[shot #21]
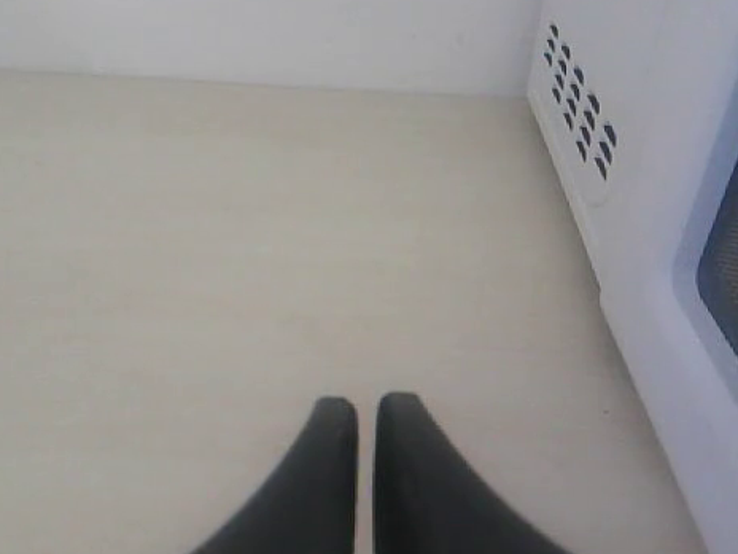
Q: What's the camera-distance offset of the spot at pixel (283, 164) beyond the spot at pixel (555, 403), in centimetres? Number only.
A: 17.8
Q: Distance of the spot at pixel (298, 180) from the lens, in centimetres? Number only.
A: 54.4
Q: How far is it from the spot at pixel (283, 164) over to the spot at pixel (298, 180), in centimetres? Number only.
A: 2.5
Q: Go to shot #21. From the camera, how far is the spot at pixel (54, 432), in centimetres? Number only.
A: 35.1
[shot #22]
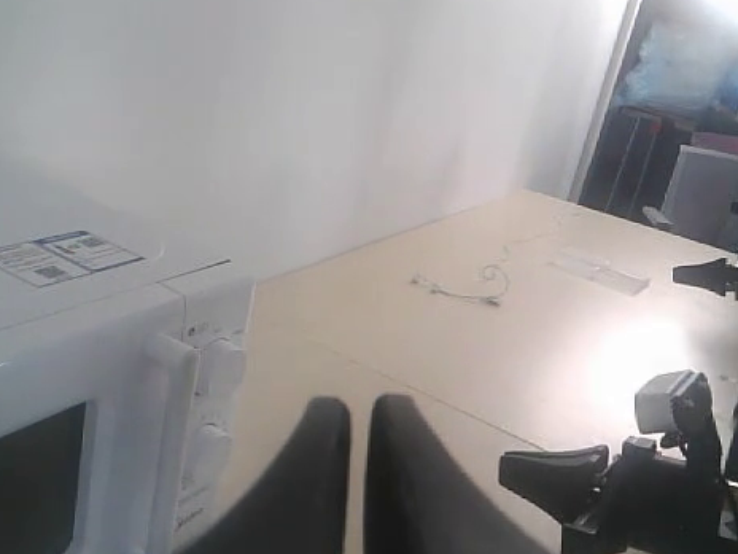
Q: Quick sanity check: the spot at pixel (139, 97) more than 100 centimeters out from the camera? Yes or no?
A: no
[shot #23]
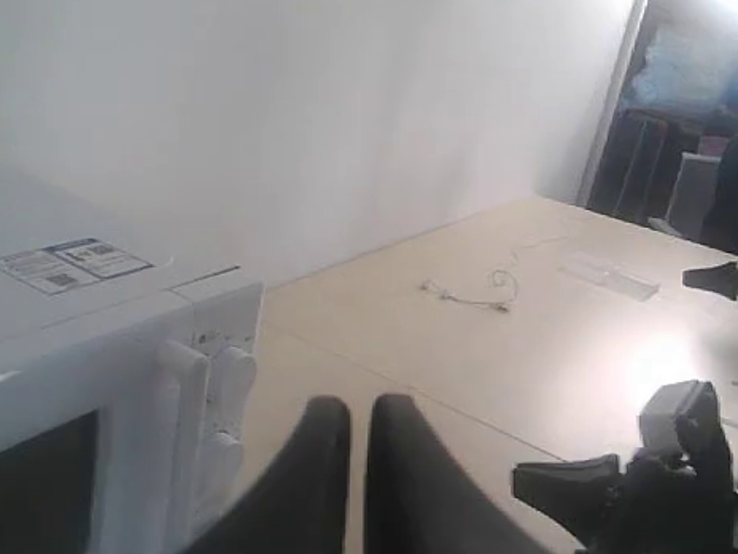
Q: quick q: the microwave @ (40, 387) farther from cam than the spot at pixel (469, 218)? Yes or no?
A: no
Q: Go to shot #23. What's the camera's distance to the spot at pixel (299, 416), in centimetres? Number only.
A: 89.4
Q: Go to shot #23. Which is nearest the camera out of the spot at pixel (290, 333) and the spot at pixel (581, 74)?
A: spot at pixel (290, 333)
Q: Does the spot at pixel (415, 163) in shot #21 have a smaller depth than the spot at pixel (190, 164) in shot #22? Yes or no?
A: yes
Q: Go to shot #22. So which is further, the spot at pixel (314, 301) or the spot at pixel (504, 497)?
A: spot at pixel (314, 301)
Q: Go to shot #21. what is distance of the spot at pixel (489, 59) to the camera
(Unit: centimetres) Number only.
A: 64.0
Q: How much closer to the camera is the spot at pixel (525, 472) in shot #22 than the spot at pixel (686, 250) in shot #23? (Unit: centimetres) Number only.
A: 136.2
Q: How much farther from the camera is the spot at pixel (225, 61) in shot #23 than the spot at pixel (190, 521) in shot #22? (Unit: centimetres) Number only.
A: 26.1
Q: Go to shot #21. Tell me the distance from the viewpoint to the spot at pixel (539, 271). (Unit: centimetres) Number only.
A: 47.3
